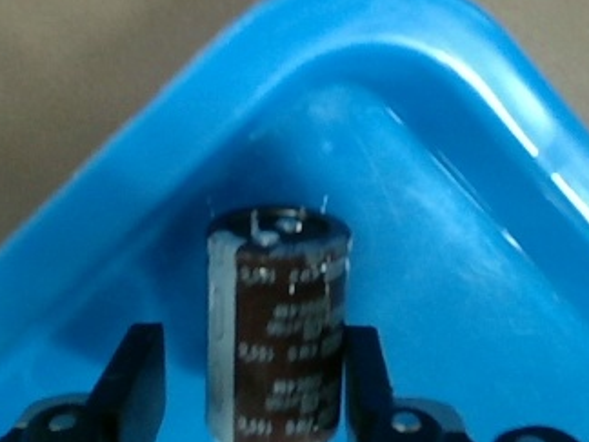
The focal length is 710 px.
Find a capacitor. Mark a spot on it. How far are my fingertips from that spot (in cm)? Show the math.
Where the fingertips would meet: at (252, 388), depth ≈ 16.4 cm
Capacitor: at (277, 259), depth ≈ 13.1 cm
Forward = object depth − fingertip depth = 13.1 − 16.4 = -3.3 cm
Right of the fingertips ≈ 0.7 cm
Down from the fingertips ≈ -3.7 cm
Total distance = √(forward² + right² + down²) = √((-3.3)² + 0.7² + (-3.7)²) = 5.0 cm
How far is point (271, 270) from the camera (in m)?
0.132
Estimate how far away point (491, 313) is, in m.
0.173
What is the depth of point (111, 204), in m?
0.124
